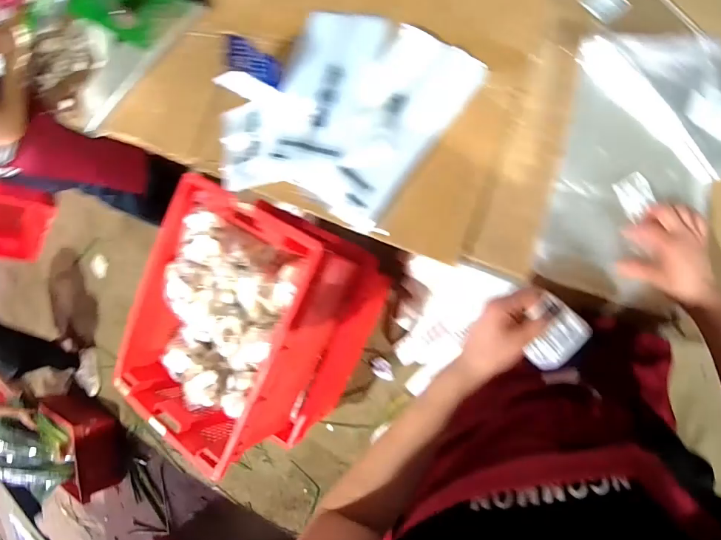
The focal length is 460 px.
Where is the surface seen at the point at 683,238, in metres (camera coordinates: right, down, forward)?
(0.389, -0.029, 0.449)

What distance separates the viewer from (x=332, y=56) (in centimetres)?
63.8

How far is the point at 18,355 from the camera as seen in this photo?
5.600ft

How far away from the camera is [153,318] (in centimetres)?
113.4

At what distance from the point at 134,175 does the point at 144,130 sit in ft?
2.102

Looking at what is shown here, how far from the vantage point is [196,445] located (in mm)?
1016

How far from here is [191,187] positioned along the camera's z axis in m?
1.065

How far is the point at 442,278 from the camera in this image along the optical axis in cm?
126.0

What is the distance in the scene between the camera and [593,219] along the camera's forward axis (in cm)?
50.0

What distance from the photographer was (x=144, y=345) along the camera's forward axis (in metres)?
1.154

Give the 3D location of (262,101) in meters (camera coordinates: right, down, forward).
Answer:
(-0.166, -0.275, 0.701)

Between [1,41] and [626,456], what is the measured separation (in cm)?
153.3

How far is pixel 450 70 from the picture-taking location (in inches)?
22.53

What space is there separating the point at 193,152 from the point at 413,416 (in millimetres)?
612

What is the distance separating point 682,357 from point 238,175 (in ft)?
4.391

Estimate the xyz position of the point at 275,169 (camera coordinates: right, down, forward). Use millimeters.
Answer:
(-131, -152, 673)
